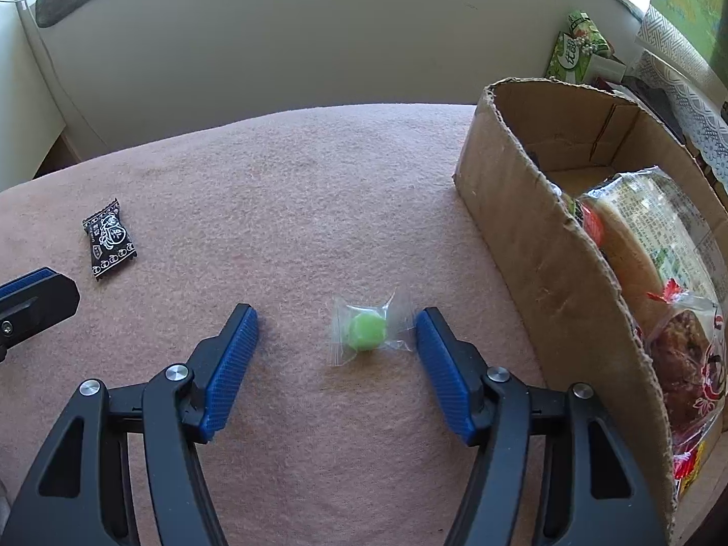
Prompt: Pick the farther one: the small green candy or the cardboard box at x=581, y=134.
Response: the cardboard box

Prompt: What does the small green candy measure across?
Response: 14 millimeters

